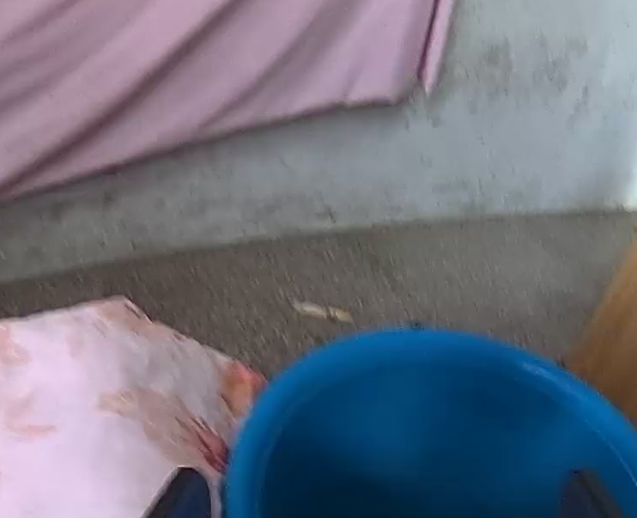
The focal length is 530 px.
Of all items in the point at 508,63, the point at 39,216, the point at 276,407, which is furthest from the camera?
the point at 508,63

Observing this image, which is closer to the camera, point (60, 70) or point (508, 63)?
point (60, 70)

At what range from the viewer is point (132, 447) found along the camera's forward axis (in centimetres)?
20.9

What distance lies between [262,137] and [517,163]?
80.9cm

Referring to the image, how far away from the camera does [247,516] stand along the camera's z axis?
220 mm

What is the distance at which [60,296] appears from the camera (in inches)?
39.02

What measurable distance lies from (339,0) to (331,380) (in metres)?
0.836

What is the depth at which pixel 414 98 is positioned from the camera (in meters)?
1.212

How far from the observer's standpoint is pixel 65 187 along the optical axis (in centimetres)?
96.4

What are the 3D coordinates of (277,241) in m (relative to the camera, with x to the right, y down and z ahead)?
(-0.097, -0.042, 1.259)

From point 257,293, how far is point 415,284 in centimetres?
36.7

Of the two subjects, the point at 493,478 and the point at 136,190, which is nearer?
the point at 493,478

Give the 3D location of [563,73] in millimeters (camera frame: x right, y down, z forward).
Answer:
(692, -567, 1360)

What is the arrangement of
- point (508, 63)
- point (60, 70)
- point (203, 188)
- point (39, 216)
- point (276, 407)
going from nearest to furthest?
point (276, 407) < point (60, 70) < point (39, 216) < point (203, 188) < point (508, 63)

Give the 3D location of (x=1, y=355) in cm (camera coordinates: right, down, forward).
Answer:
(-17.1, 4.4, 24.2)

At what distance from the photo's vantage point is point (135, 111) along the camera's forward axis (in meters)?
0.886

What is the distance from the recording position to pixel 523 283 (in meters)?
1.298

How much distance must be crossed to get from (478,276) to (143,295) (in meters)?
0.798

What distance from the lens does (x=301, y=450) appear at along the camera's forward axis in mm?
305

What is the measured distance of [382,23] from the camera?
0.986m

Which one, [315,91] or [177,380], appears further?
[315,91]

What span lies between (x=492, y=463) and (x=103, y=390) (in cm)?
28.5

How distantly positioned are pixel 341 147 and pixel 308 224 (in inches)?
8.31
